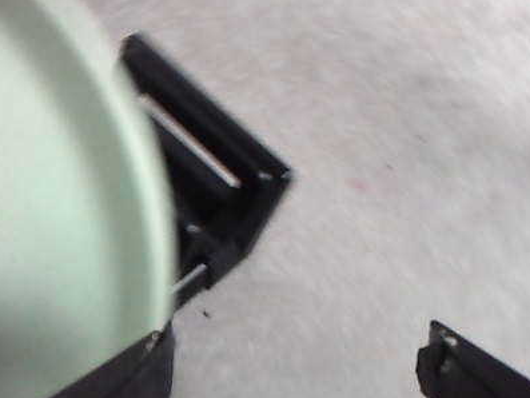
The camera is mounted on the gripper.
Prompt: Looking down the gripper's axis, how far ahead of the tips is the green plate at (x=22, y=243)?
Response: ~8.5 cm

Prompt: Where is the green plate left-right relative to the gripper fingers, and how far?
Response: 9.9 cm left

